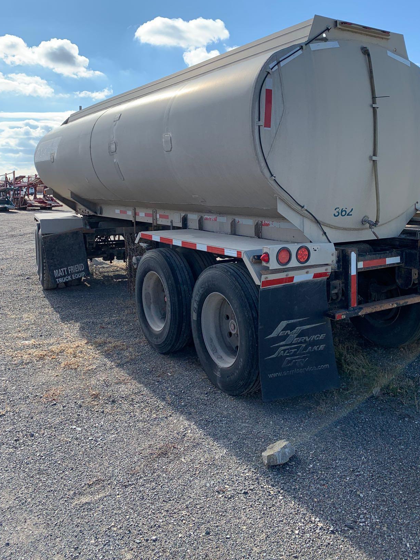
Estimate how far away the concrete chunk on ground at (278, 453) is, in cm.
323.6
